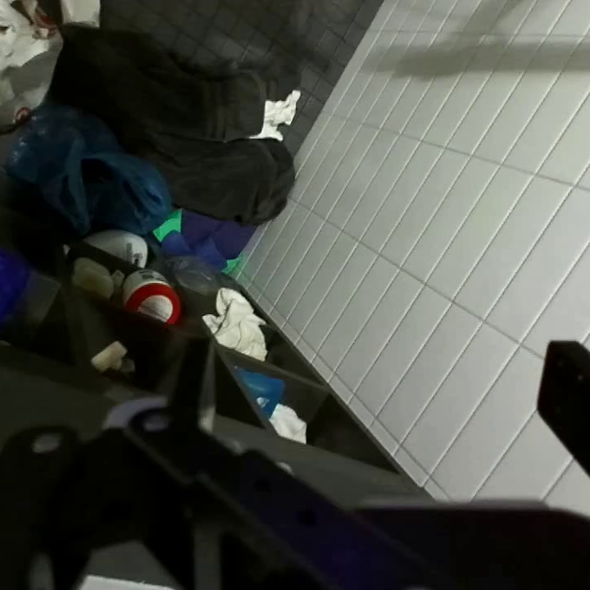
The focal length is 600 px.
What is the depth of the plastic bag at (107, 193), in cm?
123.7
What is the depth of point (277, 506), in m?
0.09
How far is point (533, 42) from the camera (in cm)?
106.3
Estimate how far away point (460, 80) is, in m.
1.19
